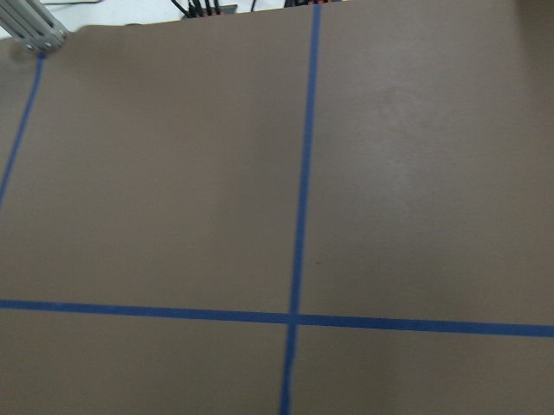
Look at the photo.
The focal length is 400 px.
Work out how far the point at (100, 396) is from the camera's viewpoint.
about 40.8 centimeters

Estimate how far from the lens the point at (478, 156) is.
about 41.5 centimeters

Can you tell how far the point at (118, 385) is from the camera?
about 40.9 centimeters

What distance separates the point at (362, 180) from the camera?
about 43.1 centimeters

